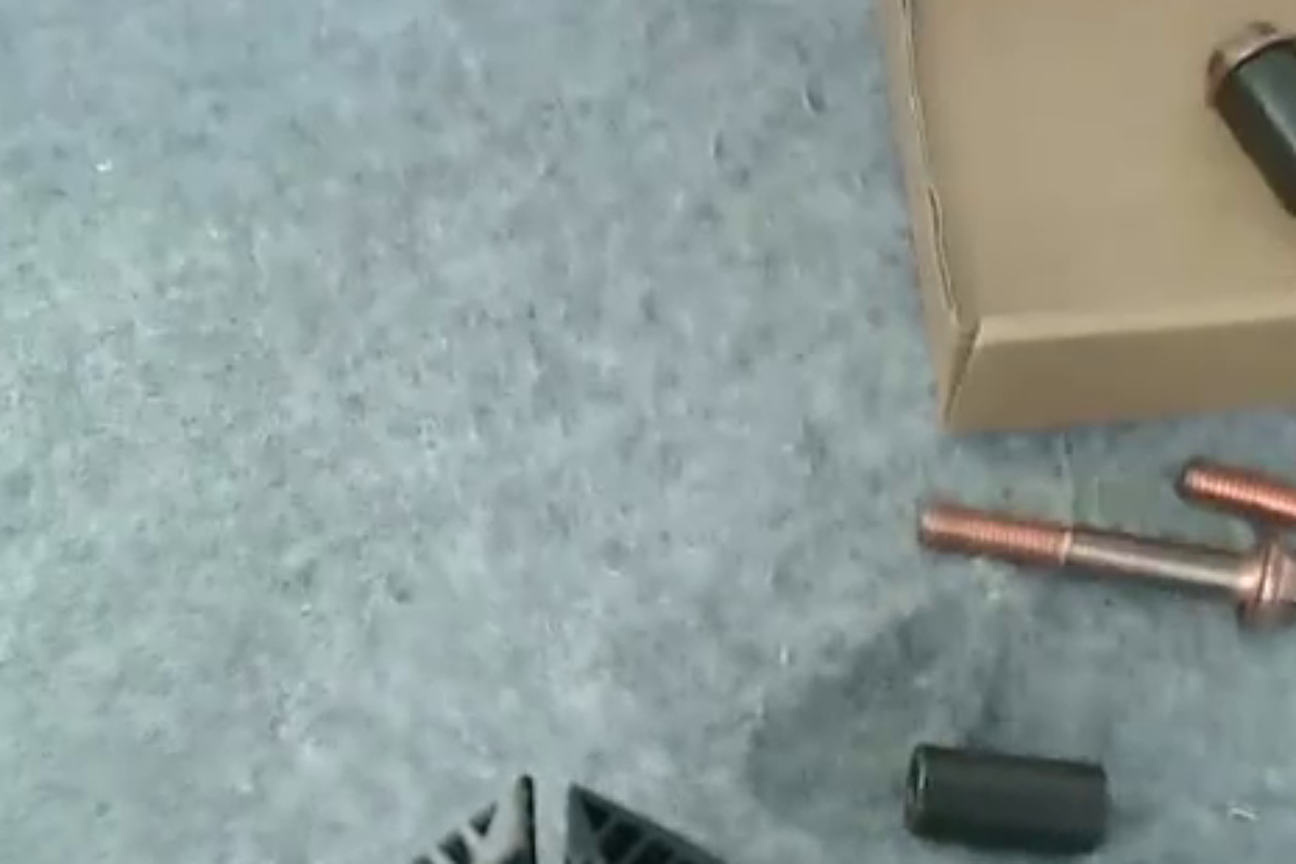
The z-distance from the camera to the loose sleeve at 1007,801 is 21 cm.
The longest measurement of the loose sleeve at 1007,801 is around 3 cm.
Seen from the camera, the box at 1174,369 lies at a depth of 23 cm.
